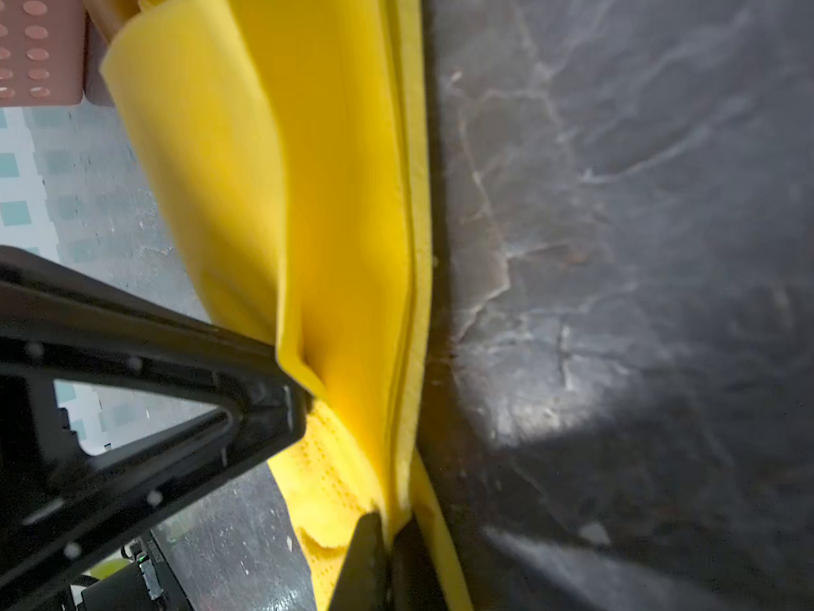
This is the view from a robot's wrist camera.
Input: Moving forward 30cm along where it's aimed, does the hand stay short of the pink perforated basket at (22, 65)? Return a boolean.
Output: false
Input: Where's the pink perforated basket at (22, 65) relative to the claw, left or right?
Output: Left!
